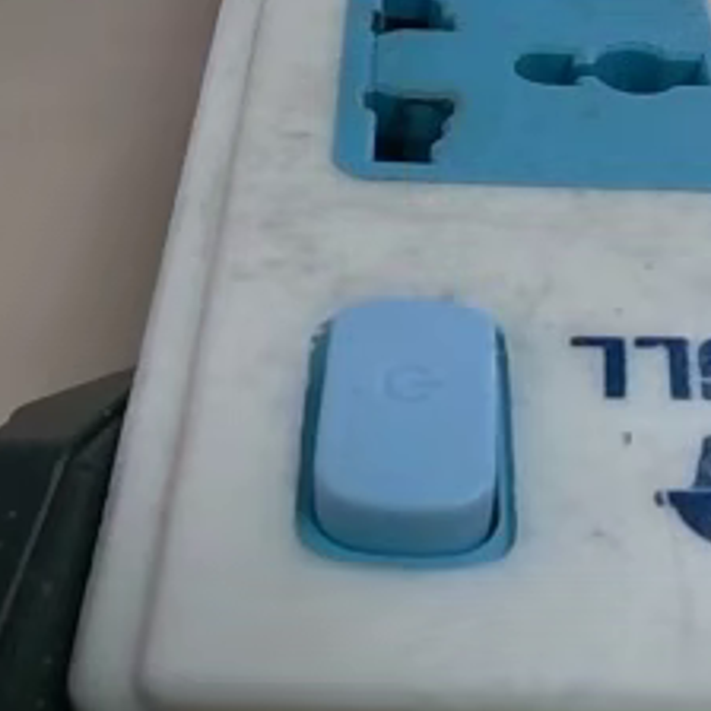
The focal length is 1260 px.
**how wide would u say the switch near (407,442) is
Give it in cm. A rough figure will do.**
around 1 cm

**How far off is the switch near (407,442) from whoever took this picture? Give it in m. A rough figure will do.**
around 0.07 m

